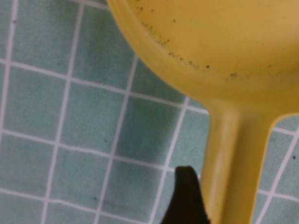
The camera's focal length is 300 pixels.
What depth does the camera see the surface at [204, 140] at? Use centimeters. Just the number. 20.0
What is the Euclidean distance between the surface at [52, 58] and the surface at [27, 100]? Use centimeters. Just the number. 3.4
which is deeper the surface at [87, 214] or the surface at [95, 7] surface at [87, 214]
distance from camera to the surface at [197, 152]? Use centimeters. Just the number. 20.1
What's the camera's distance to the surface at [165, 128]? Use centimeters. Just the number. 19.8
